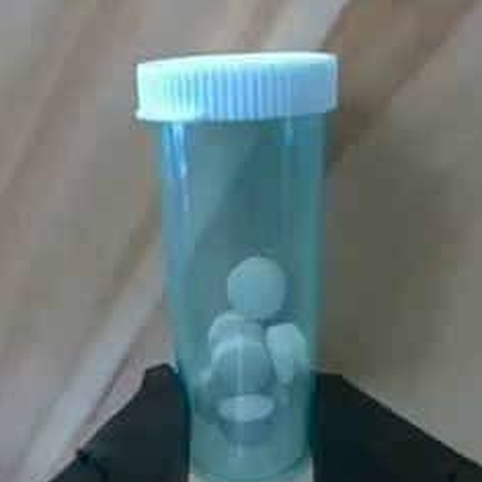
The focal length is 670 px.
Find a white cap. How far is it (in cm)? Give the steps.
Pixel: (257, 87)
Edges: (137, 89), (336, 83)
Span in pixels = sqrt((336 - 137)**2 + (89 - 83)**2) = 199 px
Physical span ~ 2.5 cm
Distance = focal length * physical span / span in pixels = 670 * 2.5 / 199 = 8.4 cm
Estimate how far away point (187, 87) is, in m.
0.079
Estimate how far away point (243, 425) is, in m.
0.097
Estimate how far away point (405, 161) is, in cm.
10.6
